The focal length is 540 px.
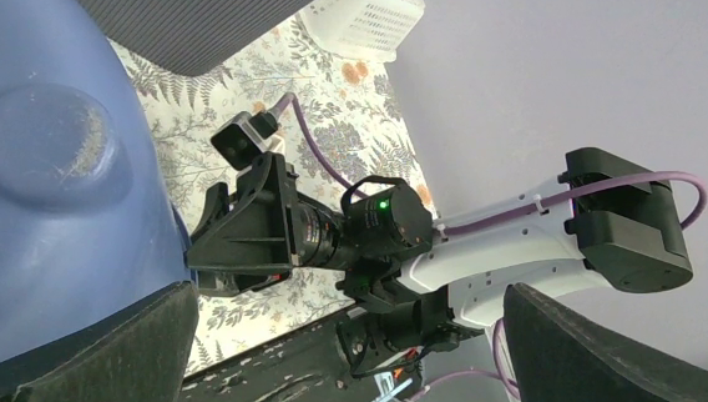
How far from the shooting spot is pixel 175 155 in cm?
58.5

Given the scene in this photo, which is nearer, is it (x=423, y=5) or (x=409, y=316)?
(x=409, y=316)

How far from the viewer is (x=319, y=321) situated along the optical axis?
2.170 feet

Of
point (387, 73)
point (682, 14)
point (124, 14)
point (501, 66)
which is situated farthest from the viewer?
point (387, 73)

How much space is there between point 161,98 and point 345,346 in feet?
1.203

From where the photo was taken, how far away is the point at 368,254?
47.9 centimetres

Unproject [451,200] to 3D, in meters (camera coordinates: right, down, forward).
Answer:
(0.184, 0.000, 1.007)

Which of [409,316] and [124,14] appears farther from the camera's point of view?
[409,316]

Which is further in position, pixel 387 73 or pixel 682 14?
pixel 387 73

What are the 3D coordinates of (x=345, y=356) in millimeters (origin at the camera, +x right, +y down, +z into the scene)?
(-10, 196, 669)

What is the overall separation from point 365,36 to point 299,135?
0.250 metres

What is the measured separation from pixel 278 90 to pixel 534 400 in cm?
66.9

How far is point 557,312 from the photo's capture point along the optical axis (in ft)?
0.378

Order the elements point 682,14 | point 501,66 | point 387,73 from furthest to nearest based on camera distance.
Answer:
point 387,73 > point 501,66 > point 682,14

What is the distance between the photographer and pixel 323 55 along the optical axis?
0.853 meters

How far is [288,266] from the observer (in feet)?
1.342

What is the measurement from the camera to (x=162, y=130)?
58.4cm

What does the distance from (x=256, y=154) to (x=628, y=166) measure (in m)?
0.323

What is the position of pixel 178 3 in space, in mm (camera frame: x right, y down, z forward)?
(-166, -187, 517)

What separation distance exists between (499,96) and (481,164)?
12.2 centimetres

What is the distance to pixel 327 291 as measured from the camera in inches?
27.15

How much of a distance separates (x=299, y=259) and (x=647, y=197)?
29.4cm

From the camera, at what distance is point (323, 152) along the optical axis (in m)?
0.775
